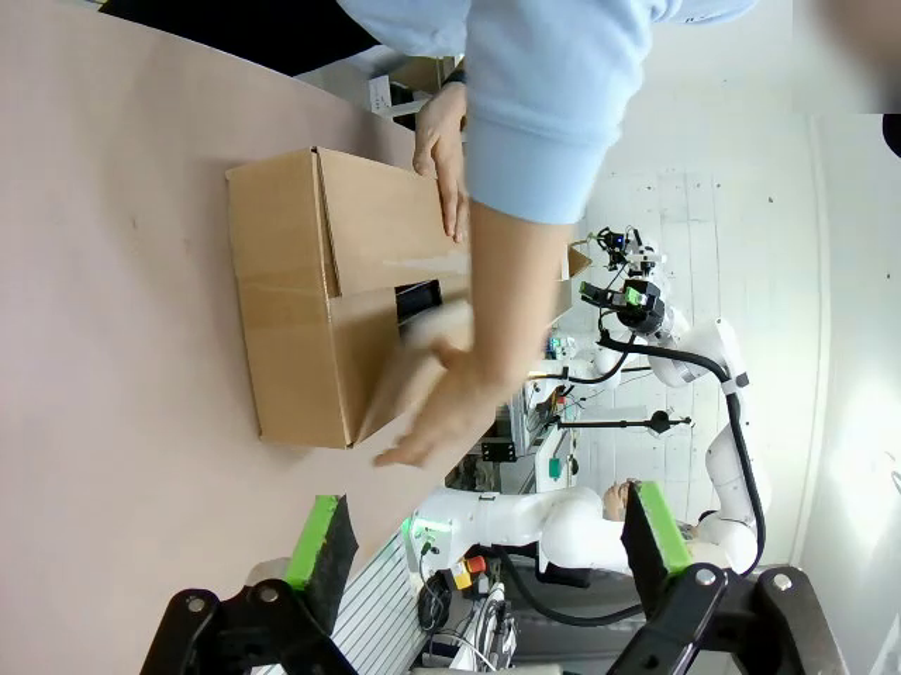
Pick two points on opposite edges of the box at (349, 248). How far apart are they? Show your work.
Real size ≈ 21.2 cm
Edge pixels: (335, 152), (371, 396)
Size in pixels = sqrt((371 - 335)^2 + (396 - 152)^2) = 247 px
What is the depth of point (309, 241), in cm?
38.9
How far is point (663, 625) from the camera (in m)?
0.077
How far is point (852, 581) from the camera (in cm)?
221.9
